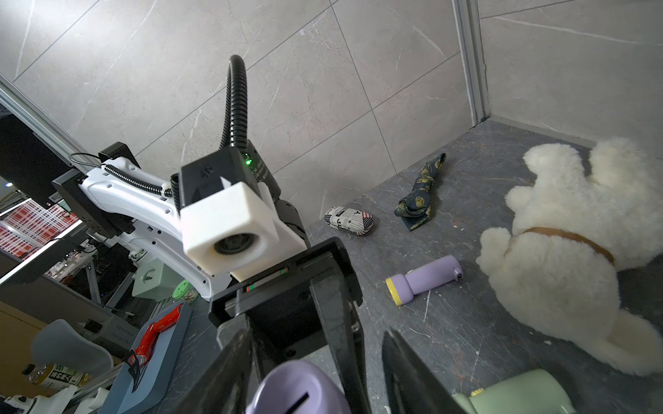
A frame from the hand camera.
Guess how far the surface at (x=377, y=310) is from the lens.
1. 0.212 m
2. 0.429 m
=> 2.
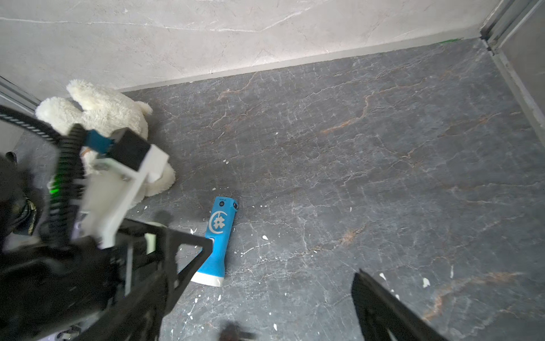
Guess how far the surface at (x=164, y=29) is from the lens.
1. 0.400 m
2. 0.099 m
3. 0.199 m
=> 1.
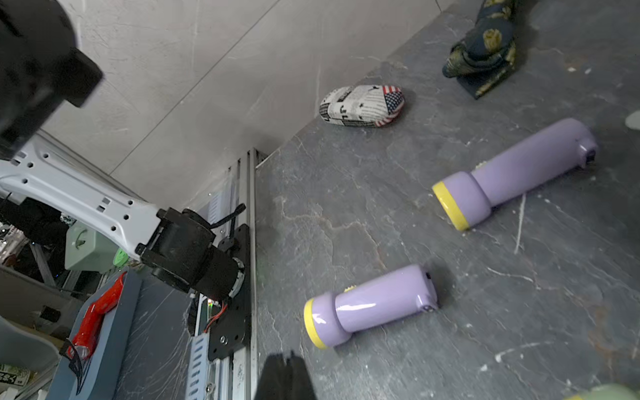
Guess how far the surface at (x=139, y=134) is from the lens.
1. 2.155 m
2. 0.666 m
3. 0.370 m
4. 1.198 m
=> 2.
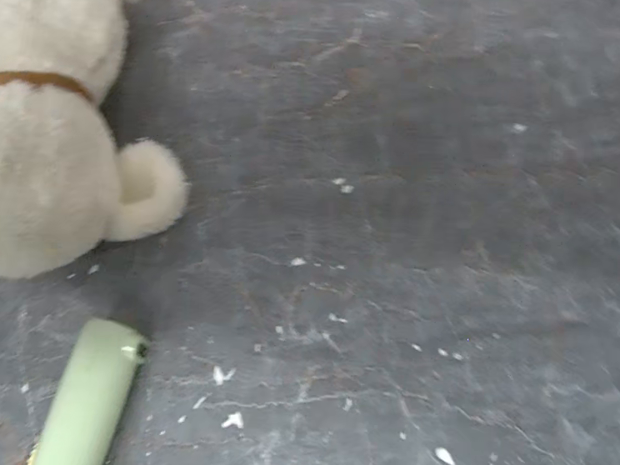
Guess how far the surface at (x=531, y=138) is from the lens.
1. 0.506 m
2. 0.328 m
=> 2.
